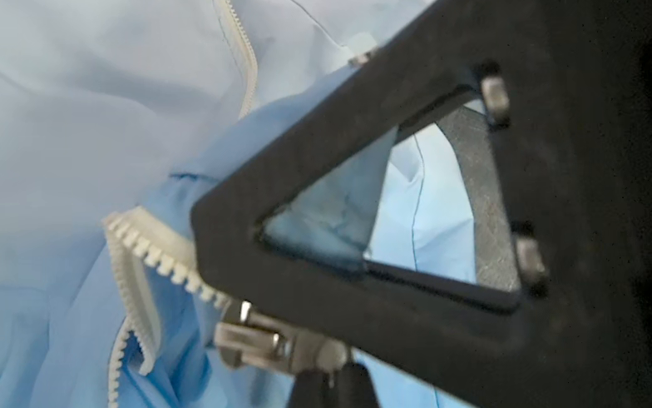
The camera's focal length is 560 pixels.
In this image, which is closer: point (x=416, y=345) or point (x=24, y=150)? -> Point (x=416, y=345).
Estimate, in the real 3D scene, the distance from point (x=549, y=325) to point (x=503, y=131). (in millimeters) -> 23 millimetres.
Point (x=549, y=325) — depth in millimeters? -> 75 millimetres.
